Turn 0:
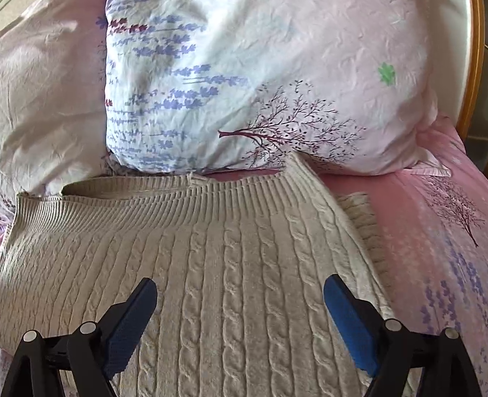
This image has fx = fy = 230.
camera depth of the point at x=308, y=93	190mm.
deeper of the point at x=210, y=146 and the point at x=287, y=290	The point at x=210, y=146.
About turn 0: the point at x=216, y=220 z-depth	210mm.
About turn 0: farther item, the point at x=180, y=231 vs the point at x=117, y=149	The point at x=117, y=149.
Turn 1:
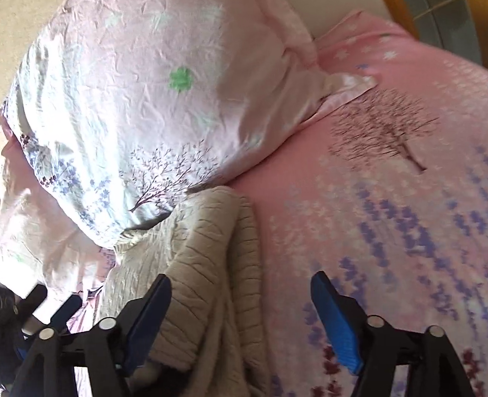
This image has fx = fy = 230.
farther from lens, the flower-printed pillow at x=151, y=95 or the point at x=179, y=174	The point at x=179, y=174.
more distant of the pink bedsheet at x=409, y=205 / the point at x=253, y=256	The point at x=253, y=256.
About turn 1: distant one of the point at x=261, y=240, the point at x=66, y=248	The point at x=66, y=248.
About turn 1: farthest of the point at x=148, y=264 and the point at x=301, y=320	The point at x=148, y=264.
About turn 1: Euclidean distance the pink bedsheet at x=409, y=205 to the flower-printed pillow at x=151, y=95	236mm.
